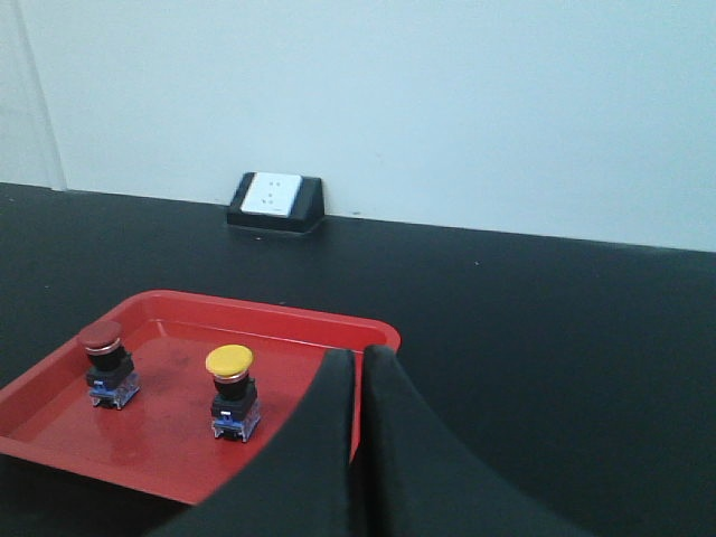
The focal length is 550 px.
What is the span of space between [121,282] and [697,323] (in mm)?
723

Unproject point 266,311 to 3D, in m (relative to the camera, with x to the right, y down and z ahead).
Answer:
(-0.101, 0.069, 0.620)

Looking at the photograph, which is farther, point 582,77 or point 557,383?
point 582,77

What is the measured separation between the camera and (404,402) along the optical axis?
0.303 ft

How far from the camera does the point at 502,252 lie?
0.822 meters

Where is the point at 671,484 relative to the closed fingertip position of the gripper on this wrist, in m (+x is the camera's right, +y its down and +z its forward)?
(0.243, 0.151, 0.310)

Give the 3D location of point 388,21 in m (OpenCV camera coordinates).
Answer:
(0.047, -0.335, 0.813)

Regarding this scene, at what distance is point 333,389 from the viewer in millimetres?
95

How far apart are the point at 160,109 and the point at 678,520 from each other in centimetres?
94.7

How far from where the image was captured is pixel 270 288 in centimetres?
73.7

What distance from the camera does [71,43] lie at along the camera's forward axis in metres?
0.996

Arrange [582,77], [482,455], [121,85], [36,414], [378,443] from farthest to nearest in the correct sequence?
[121,85] → [582,77] → [36,414] → [482,455] → [378,443]

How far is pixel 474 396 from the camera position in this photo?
52.8cm

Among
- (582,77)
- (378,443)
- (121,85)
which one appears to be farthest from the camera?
(121,85)

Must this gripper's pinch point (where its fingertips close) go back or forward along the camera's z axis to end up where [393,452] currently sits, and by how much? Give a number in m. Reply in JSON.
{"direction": "back", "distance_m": 0.043}

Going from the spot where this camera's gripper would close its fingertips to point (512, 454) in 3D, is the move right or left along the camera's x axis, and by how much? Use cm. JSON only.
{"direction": "right", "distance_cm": 13.0}

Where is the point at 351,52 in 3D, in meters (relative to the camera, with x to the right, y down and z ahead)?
(-0.007, -0.304, 0.848)

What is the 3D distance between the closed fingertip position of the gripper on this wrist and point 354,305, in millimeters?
571

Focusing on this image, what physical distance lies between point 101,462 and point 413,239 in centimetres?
55.9

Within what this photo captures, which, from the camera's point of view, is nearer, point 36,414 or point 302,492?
point 302,492

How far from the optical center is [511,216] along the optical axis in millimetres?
882

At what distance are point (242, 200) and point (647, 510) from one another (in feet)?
2.378

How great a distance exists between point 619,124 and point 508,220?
209mm

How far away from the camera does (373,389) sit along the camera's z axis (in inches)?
3.79

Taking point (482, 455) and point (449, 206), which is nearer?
point (482, 455)

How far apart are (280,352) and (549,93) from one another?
52.4cm

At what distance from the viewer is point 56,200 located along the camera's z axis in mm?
1073
